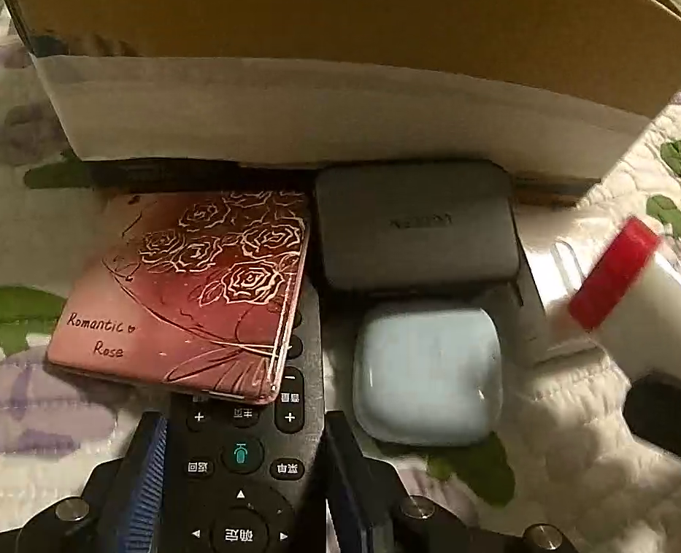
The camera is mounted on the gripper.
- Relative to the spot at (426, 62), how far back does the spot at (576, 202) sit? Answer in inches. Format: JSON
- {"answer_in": 3.0}
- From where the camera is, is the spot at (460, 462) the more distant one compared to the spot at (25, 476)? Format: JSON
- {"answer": true}
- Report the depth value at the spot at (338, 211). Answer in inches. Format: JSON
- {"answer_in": 5.3}
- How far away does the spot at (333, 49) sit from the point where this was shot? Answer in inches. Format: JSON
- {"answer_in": 3.9}
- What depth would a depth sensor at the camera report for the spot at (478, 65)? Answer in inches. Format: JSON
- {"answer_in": 4.3}
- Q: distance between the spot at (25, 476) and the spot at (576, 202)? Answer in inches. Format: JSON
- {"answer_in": 9.1}
